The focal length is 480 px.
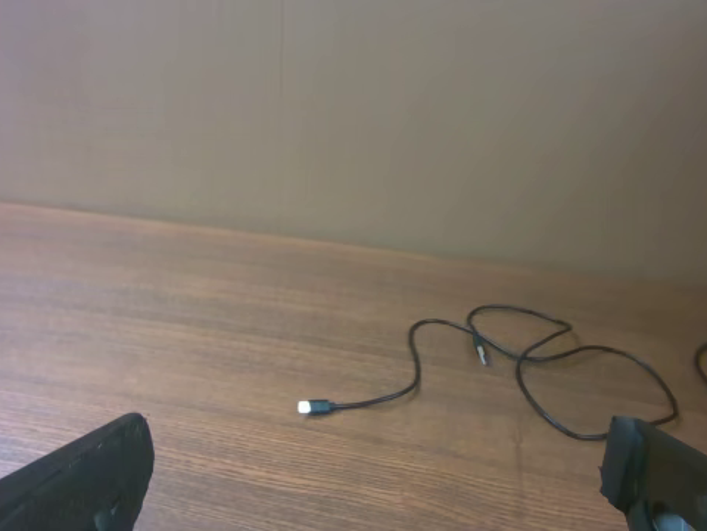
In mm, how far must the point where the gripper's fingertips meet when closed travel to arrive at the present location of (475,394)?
318

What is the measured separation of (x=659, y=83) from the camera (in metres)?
0.515

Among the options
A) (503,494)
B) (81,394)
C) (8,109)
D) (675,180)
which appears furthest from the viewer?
(8,109)

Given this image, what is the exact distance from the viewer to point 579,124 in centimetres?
55.1

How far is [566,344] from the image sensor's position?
459 millimetres

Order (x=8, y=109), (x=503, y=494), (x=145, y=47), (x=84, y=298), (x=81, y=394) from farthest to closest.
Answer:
(x=8, y=109)
(x=145, y=47)
(x=84, y=298)
(x=81, y=394)
(x=503, y=494)

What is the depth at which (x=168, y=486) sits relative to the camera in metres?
0.304

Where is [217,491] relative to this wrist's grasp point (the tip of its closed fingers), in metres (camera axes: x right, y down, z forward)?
(-0.090, 0.105, 0.206)

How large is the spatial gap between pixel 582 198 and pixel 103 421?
1.834 ft

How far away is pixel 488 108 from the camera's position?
564 millimetres

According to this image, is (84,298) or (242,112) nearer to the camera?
(84,298)

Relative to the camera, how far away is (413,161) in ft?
1.997

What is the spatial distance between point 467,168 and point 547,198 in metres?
0.109

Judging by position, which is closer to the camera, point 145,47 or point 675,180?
point 675,180

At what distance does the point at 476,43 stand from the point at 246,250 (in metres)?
0.375

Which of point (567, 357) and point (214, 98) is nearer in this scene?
point (567, 357)

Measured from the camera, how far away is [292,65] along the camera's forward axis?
1.927 feet

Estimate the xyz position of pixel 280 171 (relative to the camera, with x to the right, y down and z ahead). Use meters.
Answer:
(-0.096, -0.126, 0.649)

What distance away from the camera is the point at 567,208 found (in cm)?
59.4

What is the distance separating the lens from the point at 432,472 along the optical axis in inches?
12.50

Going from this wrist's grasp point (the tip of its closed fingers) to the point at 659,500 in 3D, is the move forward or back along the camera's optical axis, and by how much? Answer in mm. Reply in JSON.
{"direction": "back", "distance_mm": 18}

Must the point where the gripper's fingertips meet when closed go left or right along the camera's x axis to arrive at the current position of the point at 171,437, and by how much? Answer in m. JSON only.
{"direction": "left", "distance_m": 0.132}

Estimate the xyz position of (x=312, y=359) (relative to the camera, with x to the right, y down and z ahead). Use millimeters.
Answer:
(-35, 82, 425)

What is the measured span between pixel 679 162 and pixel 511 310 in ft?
0.919

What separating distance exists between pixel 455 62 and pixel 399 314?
0.989 ft

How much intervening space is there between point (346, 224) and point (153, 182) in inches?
11.02

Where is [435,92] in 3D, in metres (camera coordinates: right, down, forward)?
(0.099, -0.208, 0.568)
